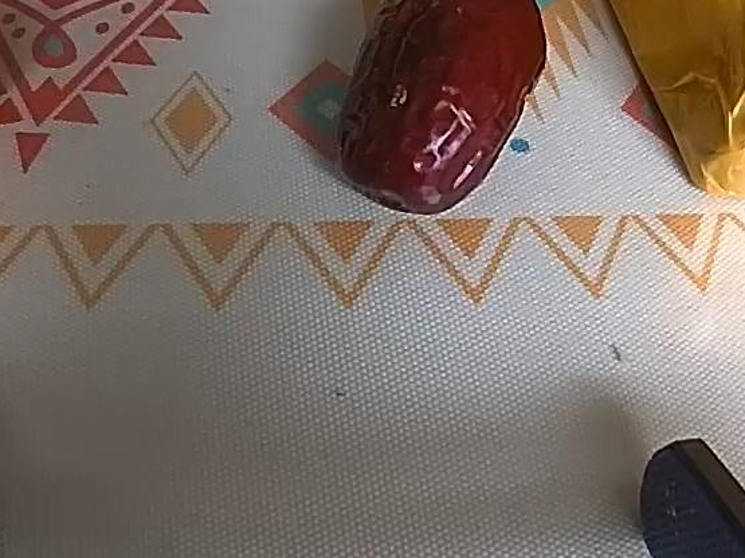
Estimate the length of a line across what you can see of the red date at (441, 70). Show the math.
Physical span ≈ 2.9 cm
Opposite edges: (365, 32), (523, 111)
Span in the image = √((523 - 365)² + (111 - 32)²) = 177 px
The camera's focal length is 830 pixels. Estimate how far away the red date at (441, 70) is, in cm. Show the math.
Depth = focal length · physical span / span in the image = 830 · 2.9 / 177 = 13.6 cm
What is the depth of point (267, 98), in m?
0.157
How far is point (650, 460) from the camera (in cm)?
10.6
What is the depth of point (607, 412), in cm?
11.9
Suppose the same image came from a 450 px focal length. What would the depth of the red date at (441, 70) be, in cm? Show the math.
Depth = focal length · physical span / span in the image = 450 · 2.9 / 177 = 7.4 cm
